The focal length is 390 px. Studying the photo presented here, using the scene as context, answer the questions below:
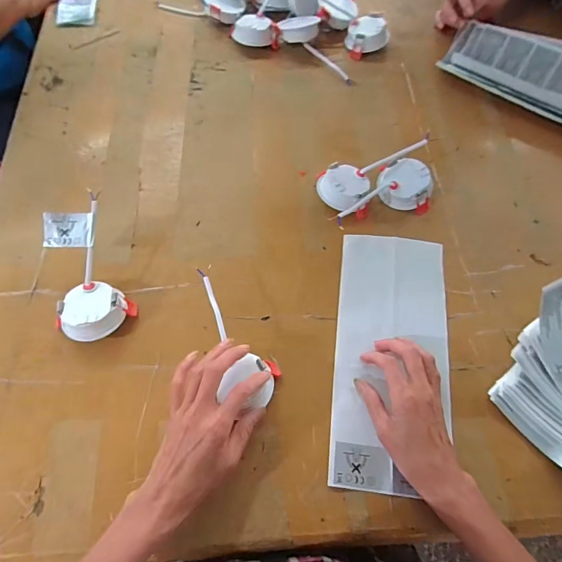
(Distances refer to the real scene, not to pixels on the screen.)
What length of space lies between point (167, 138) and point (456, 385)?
51.5cm

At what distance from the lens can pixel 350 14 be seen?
26.15 inches

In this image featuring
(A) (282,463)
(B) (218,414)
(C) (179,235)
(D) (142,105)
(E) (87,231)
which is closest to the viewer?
(B) (218,414)

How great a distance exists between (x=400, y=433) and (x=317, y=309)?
0.164m

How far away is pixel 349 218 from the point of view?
0.516 metres

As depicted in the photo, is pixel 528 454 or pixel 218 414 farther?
pixel 528 454

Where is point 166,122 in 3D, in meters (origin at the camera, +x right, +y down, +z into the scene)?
(-0.175, -0.242, 0.589)

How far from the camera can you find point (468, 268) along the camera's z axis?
0.493 metres

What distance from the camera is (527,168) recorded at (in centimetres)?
56.2

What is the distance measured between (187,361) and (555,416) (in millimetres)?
387

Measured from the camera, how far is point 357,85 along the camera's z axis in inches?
24.79

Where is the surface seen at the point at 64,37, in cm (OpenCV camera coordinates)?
(-36.9, -41.5, 65.8)

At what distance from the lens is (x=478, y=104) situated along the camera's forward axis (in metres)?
0.604

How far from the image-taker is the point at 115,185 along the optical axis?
0.534m

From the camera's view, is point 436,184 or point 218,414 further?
point 436,184

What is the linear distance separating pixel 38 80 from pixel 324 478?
71.4cm

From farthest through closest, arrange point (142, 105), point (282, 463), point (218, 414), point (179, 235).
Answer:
point (142, 105), point (179, 235), point (282, 463), point (218, 414)

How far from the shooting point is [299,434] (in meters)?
0.408

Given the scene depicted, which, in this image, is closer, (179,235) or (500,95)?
(179,235)

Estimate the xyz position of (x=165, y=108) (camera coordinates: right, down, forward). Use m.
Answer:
(-0.181, -0.270, 0.603)

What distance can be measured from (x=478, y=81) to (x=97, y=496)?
0.761 metres

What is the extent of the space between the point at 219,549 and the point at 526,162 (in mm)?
631

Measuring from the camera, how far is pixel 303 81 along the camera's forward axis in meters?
0.630
